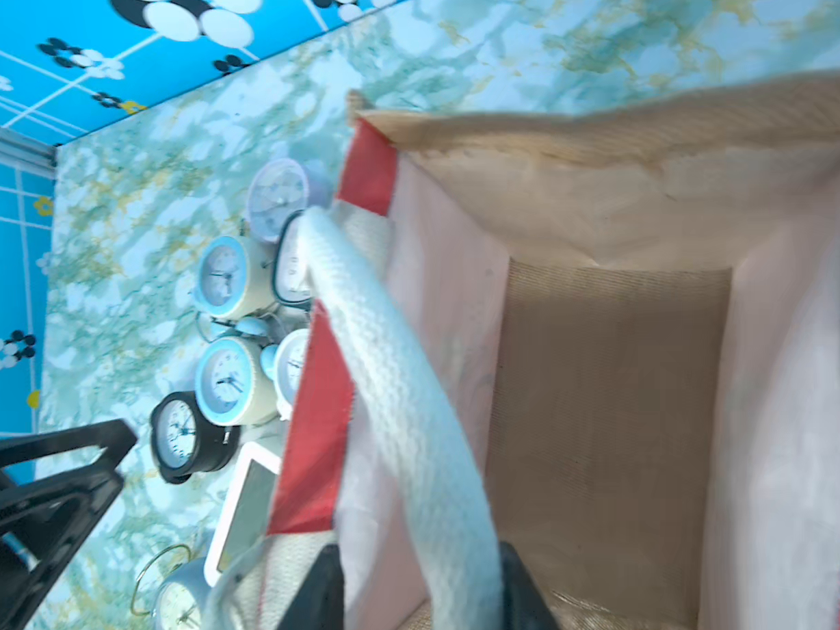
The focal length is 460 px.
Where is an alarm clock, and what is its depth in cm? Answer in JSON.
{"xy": [195, 444], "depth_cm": 45.6}
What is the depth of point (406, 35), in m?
0.447
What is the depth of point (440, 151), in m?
0.191
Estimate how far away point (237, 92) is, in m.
0.537
